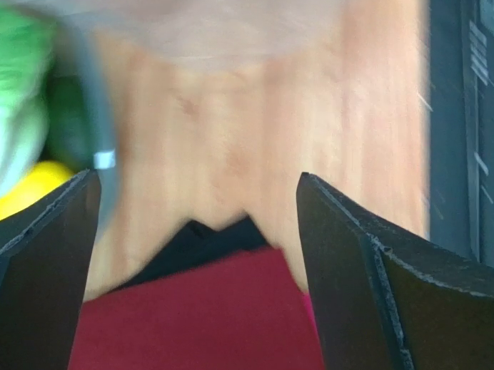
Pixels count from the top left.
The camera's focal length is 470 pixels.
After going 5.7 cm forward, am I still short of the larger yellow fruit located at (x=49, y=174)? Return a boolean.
true
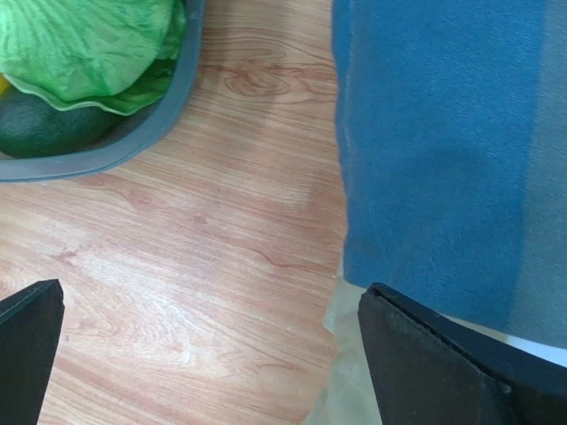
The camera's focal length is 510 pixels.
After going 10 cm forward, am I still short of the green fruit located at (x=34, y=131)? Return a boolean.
true
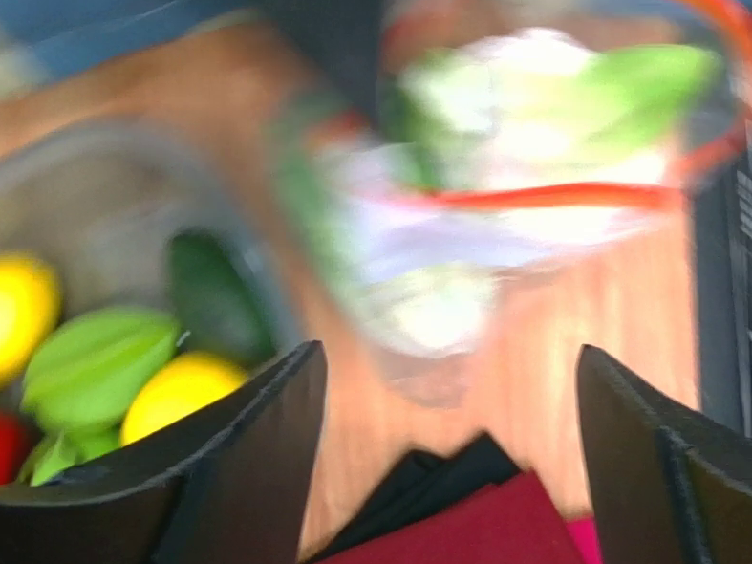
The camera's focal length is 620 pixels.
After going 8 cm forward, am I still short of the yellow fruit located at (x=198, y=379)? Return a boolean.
true
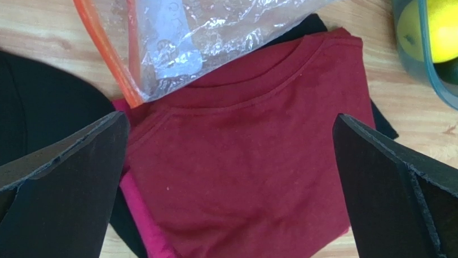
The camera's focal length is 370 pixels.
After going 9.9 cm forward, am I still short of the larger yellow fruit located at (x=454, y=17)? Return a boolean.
true
